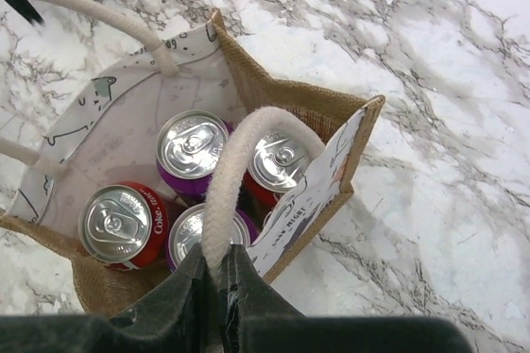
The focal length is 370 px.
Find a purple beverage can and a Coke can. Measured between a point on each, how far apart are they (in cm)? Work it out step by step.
Purple beverage can: pixel (192, 137), depth ≈ 26.8 cm
Coke can: pixel (125, 219), depth ≈ 25.7 cm
Difference across the image ≈ 7.4 cm
Depth difference = 26.8 − 25.7 = 1.1 cm
Total distance = √(difference across the image² + depth difference²) = √(7.4² + 1.1²) = 7.5 cm
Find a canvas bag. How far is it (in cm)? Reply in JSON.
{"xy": [209, 75], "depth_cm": 29.1}
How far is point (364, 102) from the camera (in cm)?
21.3
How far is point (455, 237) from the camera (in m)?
0.34
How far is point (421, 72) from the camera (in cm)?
38.5
